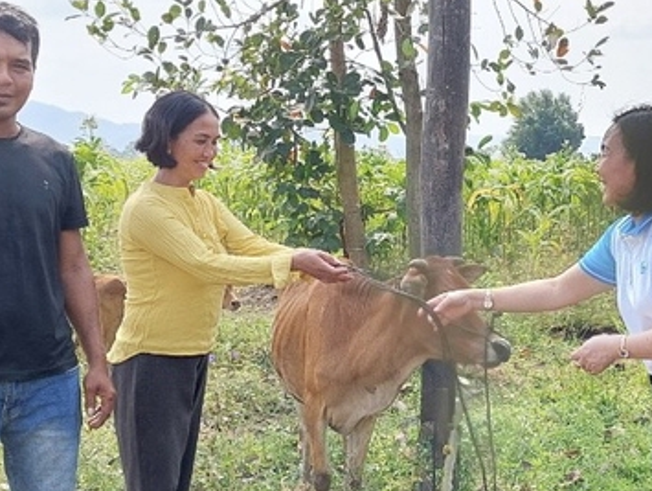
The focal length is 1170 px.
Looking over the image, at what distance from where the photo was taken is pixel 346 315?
5.60 m

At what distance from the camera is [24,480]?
13.9ft

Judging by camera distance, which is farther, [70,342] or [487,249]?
[487,249]

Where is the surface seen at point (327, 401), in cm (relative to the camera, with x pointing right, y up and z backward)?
(1, -75, -560)

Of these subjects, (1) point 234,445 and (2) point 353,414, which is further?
(1) point 234,445

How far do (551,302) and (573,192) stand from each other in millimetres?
10291

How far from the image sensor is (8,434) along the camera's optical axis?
4.20 m

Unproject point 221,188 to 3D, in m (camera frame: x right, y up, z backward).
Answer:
(-1.23, 0.67, -14.39)

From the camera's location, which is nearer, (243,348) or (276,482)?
(276,482)

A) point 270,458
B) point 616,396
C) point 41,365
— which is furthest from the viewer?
point 616,396

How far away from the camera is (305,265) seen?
4.50 meters

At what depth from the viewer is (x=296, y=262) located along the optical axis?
451cm

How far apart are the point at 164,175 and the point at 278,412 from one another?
3.71m

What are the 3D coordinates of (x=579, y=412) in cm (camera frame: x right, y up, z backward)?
(177, -117, -799)

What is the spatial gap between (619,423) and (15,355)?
490 centimetres

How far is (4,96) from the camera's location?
4.01 metres

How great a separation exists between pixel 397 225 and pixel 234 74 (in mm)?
1329

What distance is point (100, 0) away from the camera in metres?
6.65

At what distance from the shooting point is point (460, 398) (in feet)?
13.4

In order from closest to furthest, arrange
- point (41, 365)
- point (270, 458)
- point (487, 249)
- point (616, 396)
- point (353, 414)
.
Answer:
point (41, 365) < point (353, 414) < point (270, 458) < point (616, 396) < point (487, 249)

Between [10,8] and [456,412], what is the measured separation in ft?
9.11

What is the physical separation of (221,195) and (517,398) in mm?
6673

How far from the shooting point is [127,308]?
480 centimetres
